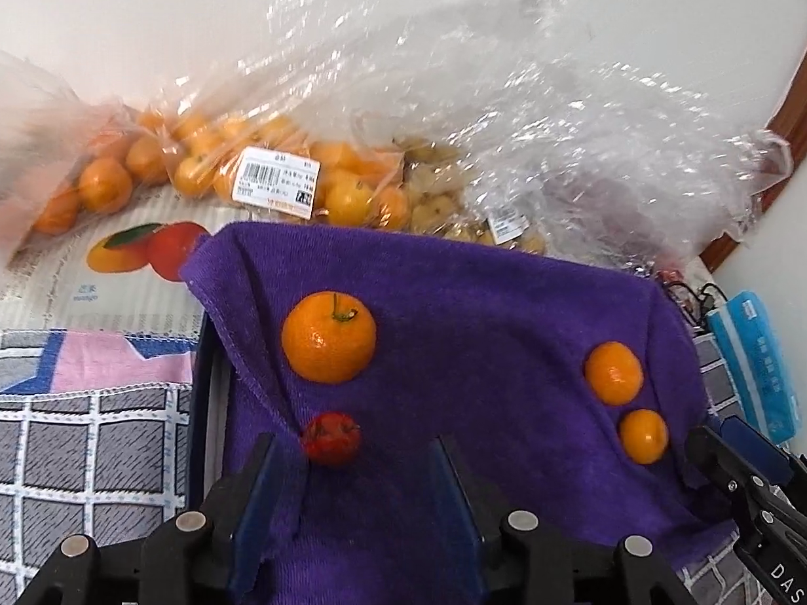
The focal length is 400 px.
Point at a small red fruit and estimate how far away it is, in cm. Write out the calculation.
Position in the image: (331, 438)
Endpoints: (300, 439), (361, 439)
Apparent size = 361 - 300 = 61 px
True size: about 2.5 cm
Distance from the camera = focal length * true size / apparent size = 400 * 2.5 / 61 = 16.4 cm
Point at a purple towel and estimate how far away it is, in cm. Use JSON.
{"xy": [488, 338], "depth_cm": 23.2}
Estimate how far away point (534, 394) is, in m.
0.218
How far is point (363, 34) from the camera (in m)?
0.192
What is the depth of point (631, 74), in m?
0.166
